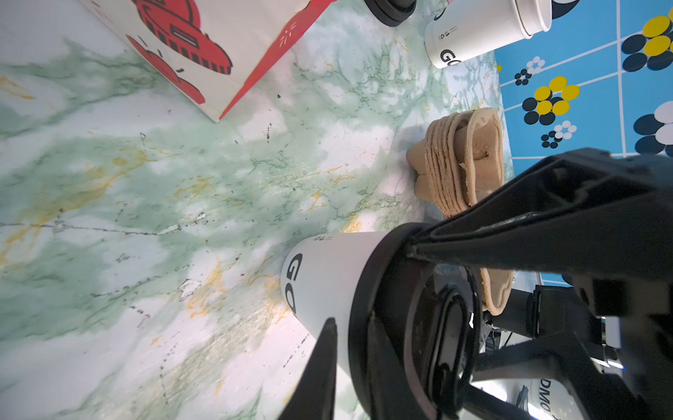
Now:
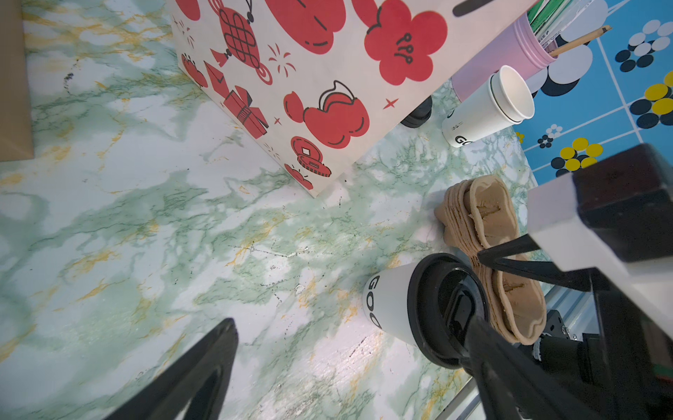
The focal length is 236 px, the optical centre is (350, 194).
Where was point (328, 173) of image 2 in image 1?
[226, 65]
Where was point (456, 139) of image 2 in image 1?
[442, 54]
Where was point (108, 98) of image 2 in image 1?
out of view
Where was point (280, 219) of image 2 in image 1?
[134, 162]
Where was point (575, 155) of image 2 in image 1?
[549, 97]
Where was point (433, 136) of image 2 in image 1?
[413, 45]
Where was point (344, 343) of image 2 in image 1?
[275, 351]
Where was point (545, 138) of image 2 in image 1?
[523, 73]
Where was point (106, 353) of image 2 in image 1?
out of view
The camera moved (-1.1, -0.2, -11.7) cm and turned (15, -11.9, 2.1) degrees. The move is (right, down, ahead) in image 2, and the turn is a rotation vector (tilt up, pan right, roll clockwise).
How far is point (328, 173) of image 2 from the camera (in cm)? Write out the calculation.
In image 1: (226, 65)
Lens distortion: small, but non-square pixels can throw off triangulation
Depth ~ 24.2 cm
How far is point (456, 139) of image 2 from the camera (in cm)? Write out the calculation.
In image 1: (442, 54)
Lens distortion: small, but non-square pixels can throw off triangulation
Depth ~ 44.4 cm
